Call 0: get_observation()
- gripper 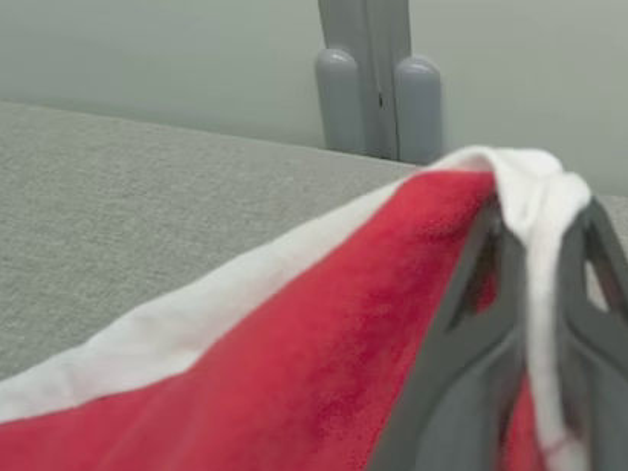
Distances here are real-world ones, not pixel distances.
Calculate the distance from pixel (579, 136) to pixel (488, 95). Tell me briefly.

Roughly 3 in.

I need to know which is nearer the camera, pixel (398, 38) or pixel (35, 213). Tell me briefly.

That's pixel (35, 213).

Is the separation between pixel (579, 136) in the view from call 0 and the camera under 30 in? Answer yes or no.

yes

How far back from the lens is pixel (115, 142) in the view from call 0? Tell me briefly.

Depth: 16 in.

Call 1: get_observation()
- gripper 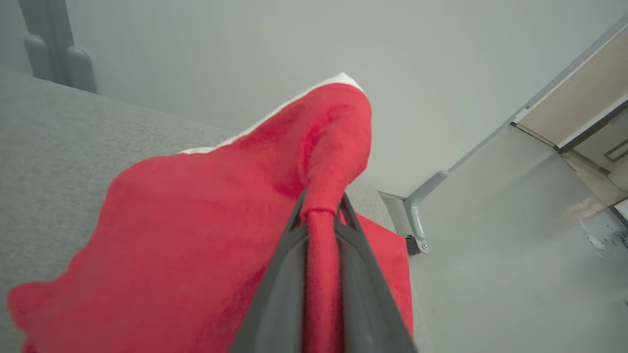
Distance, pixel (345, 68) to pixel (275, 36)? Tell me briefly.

The distance is about 6 in.

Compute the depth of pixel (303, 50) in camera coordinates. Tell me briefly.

It's roughly 19 in from the lens.

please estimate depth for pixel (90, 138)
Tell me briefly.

8 in.

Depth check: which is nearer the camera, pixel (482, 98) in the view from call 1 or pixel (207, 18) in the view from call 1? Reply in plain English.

Pixel (207, 18) in the view from call 1, by the look of it.

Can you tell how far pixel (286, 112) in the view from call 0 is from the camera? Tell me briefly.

That's 29 in.

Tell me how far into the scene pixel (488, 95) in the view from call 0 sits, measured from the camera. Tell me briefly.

25 in.

